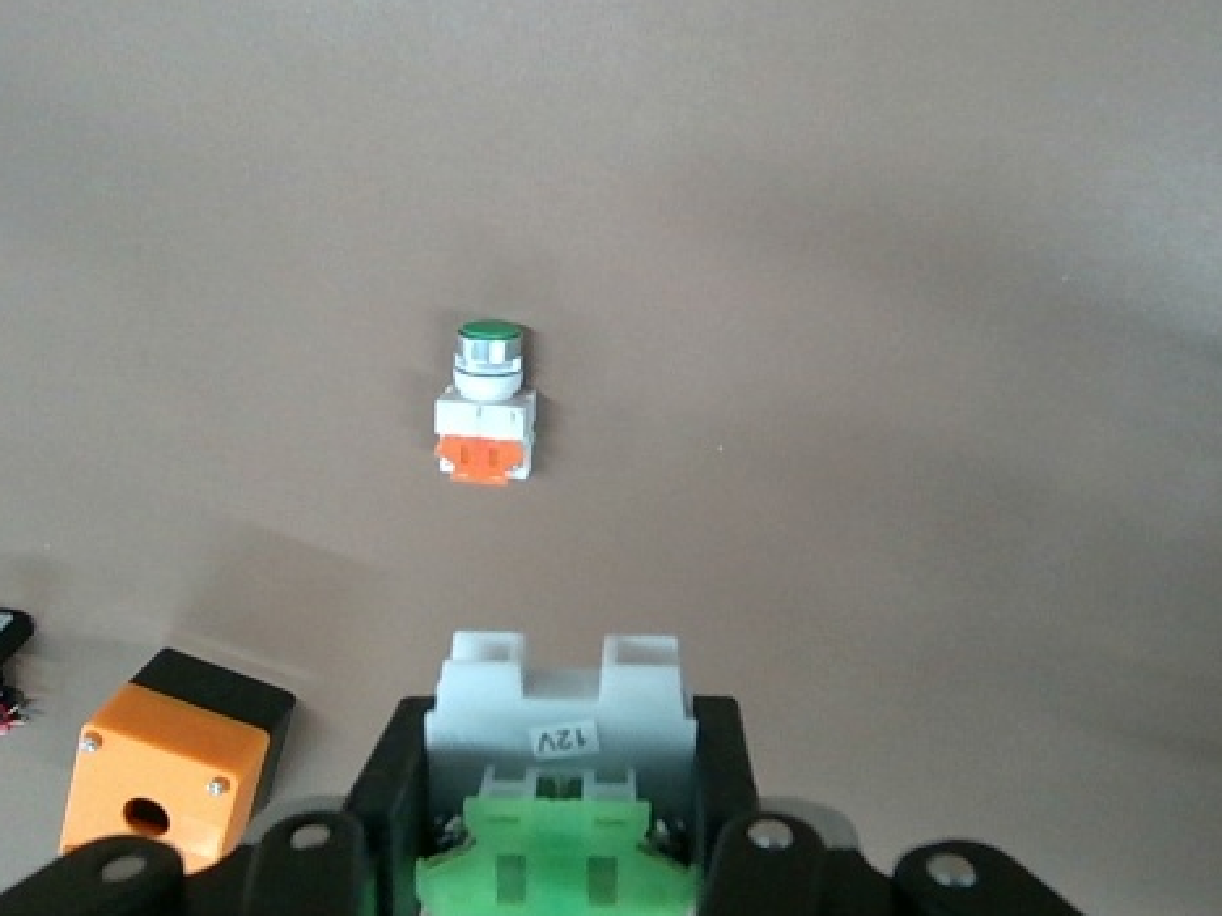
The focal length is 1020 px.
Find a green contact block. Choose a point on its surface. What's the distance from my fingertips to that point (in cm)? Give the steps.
Where the fingertips would meet: pixel (564, 790), depth: about 16.4 cm
Green contact block: pixel (556, 815), depth: about 13.4 cm
Ahead = object depth - fingertip depth = 13.4 - 16.4 = -3.0 cm
Right of the fingertips: about 0.1 cm
Down from the fingertips: about -0.8 cm
Total distance = sqrt(ahead^2 + right^2 + down^2) = sqrt((-3.0)^2 + 0.1^2 + (-0.8)^2) = 3.1 cm
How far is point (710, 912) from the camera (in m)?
0.099
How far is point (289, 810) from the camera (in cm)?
50.6
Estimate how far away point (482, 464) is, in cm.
41.6
